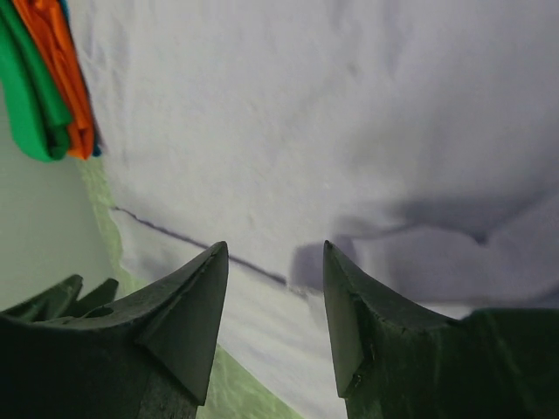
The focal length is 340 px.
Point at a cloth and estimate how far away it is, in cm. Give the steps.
Pixel: (37, 111)
Opposite edges: (20, 20), (48, 160)
Size in the image = sqrt((48 - 20)**2 + (160 - 20)**2) = 143 px
Physical size ~ 14.9 cm
Distance from the camera = focal length * physical size / size in the image = 340 * 14.9 / 143 = 35.4 cm
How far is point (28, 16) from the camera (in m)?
0.37
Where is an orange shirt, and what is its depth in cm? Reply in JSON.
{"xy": [44, 19], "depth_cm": 37.5}
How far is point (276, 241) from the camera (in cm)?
23.7
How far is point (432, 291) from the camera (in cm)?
16.0
